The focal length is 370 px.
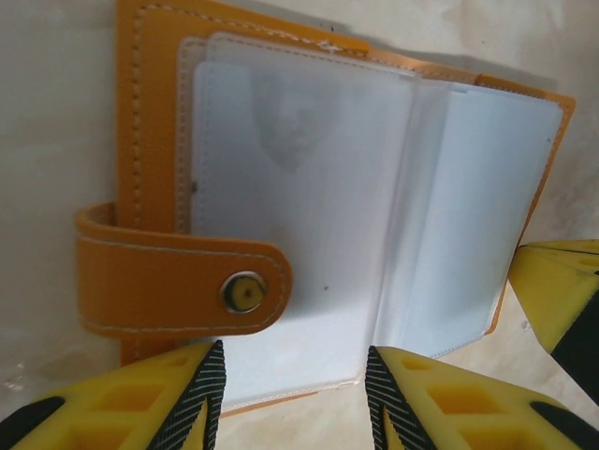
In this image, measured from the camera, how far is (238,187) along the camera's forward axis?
0.083 m

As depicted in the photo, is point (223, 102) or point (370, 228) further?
point (370, 228)

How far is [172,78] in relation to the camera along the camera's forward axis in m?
0.072

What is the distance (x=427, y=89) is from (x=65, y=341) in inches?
4.45

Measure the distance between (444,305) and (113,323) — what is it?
0.353 ft

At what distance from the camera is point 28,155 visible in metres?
0.070

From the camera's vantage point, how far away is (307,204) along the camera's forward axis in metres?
0.093

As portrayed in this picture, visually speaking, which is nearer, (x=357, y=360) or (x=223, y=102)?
(x=223, y=102)

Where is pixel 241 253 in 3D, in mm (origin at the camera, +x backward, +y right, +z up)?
(-70, -10, -5)

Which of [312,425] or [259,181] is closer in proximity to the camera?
[259,181]

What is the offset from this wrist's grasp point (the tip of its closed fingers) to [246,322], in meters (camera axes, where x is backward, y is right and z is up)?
(0.020, -0.010, 0.016)

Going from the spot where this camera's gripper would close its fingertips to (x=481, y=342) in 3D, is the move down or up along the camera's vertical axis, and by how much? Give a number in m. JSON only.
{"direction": "down", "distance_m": 0.020}

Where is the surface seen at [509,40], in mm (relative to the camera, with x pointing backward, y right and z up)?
(-125, 74, 64)

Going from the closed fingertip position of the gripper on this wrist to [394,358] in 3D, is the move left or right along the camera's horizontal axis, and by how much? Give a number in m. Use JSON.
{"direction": "right", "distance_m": 0.022}

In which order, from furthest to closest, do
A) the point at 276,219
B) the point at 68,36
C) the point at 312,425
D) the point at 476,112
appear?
the point at 312,425 > the point at 476,112 > the point at 276,219 > the point at 68,36

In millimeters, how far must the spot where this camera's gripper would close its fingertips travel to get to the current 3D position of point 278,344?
9

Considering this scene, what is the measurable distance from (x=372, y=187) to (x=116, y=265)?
6.7 centimetres

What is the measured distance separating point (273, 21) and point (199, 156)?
3.4 cm

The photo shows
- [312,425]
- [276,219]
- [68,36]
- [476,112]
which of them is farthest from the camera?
[312,425]

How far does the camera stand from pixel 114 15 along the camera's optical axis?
70mm

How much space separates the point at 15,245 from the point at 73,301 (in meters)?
0.017

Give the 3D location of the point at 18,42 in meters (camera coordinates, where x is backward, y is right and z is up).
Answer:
(-0.065, -0.049, 0.033)

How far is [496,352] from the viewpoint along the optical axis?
18.5 cm

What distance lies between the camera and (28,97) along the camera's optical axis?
0.067m

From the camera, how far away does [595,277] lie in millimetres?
120

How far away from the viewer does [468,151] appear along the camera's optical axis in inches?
4.43

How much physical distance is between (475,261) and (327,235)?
67mm
